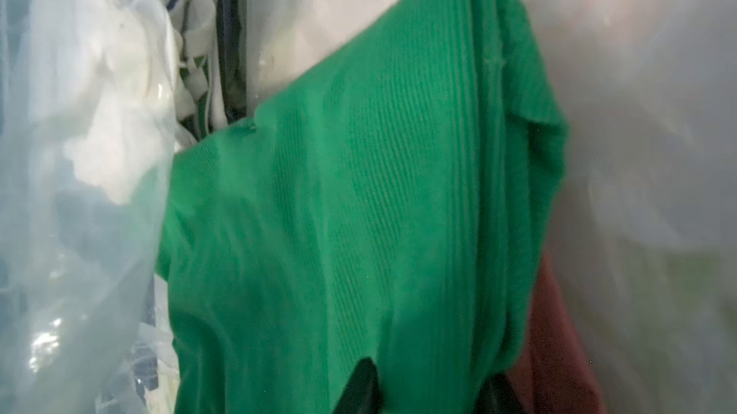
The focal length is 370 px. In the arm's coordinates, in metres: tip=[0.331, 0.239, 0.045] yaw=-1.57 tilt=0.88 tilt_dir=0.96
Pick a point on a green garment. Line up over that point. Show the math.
Green garment: pixel (358, 213)
Going straight down, the gripper lands at: (422, 367)
Gap right in the image ≈ -0.024 m
Gap up in the image ≈ 0.034 m
Image right, in the arm's axes = (cos(yaw), sin(yaw)) = (cos(-1.57), sin(-1.57)) = (0.001, -1.000)
Image up, in the arm's axes = (-sin(yaw), cos(yaw)) = (1.000, 0.001)
Move = gap right * image right + gap up * image up = -0.024 * (0.001, -1.000) + 0.034 * (1.000, 0.001) = (0.034, 0.024) m
Target = tip + move = (0.331, 0.239) + (0.034, 0.024) = (0.365, 0.263) m
Distance to move = sqrt(0.034^2 + 0.024^2) = 0.042 m
Already lined up (within 0.02 m)? 0.042 >= 0.02, so no
